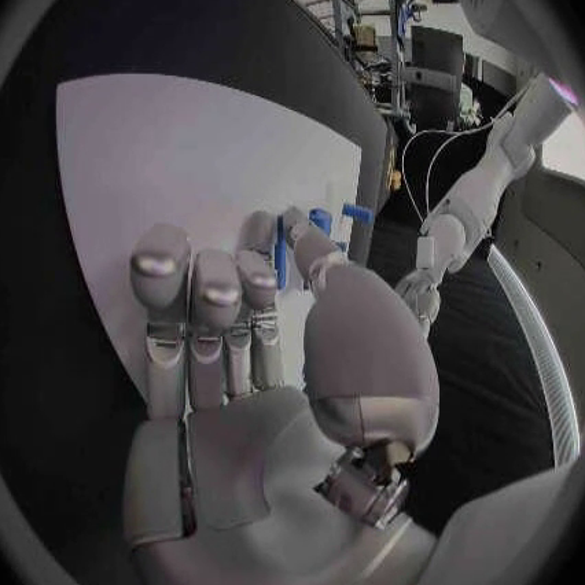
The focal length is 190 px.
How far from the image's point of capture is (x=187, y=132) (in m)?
0.068

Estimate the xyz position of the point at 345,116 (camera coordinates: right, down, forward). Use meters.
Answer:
(0.078, -0.196, 0.205)

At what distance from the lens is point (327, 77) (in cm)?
14.7

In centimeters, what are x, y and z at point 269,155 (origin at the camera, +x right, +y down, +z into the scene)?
(-1.6, -8.0, 11.9)

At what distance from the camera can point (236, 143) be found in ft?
0.309

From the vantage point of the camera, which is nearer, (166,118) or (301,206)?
(166,118)

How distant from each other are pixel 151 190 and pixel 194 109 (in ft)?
0.132

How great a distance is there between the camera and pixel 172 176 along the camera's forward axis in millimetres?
70

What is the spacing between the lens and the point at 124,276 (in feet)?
0.206

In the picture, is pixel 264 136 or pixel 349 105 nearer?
pixel 264 136

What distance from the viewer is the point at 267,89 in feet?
0.322

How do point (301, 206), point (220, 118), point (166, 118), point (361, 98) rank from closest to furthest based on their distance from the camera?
point (166, 118) → point (220, 118) → point (301, 206) → point (361, 98)

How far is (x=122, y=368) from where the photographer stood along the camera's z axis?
0.071m

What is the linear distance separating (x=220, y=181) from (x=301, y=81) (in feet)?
0.374

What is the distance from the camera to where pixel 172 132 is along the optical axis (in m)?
0.062

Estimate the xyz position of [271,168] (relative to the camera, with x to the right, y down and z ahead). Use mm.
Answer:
(-15, -74, 124)

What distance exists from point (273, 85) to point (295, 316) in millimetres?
196

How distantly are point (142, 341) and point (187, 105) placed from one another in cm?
10.2

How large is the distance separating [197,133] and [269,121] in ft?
0.196

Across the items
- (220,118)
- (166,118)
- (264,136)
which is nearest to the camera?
(166,118)

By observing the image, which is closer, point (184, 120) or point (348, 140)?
point (184, 120)

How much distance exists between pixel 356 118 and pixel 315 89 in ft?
0.487

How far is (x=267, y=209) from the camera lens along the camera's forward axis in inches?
5.29
